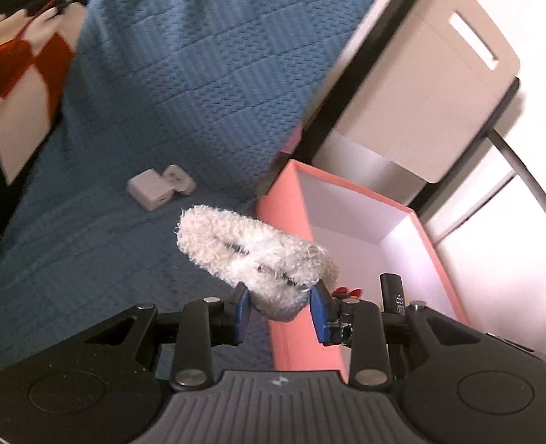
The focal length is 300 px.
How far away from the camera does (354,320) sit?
0.297ft

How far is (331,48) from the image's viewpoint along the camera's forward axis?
14.92 inches

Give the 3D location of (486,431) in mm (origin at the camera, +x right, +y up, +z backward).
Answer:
(39, -40, -37)

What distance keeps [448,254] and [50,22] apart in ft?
2.924

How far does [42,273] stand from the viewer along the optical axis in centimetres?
29.1

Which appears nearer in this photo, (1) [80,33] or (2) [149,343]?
(2) [149,343]

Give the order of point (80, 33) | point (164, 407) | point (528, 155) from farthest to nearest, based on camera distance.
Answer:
point (528, 155) → point (80, 33) → point (164, 407)

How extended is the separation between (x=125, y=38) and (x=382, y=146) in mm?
451

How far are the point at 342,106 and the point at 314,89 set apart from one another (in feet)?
0.181

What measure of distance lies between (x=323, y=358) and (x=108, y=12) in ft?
1.706

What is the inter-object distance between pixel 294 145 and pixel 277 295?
1.339 ft

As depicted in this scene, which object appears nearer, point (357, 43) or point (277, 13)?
point (277, 13)

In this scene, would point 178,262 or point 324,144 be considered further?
point 324,144

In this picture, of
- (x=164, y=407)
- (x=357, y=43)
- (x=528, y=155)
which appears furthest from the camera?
(x=528, y=155)

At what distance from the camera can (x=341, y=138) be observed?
50.9 cm

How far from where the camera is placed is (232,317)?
103 millimetres

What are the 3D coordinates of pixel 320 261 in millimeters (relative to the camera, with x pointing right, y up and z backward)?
(21, -18, -137)

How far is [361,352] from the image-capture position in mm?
72

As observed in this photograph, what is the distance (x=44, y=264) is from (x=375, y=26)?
1.818ft

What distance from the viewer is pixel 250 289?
0.135 meters

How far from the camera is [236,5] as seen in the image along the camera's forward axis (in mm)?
338

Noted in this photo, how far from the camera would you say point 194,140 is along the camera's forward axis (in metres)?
0.463

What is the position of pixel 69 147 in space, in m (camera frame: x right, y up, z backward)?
(-0.311, 0.110, -0.389)
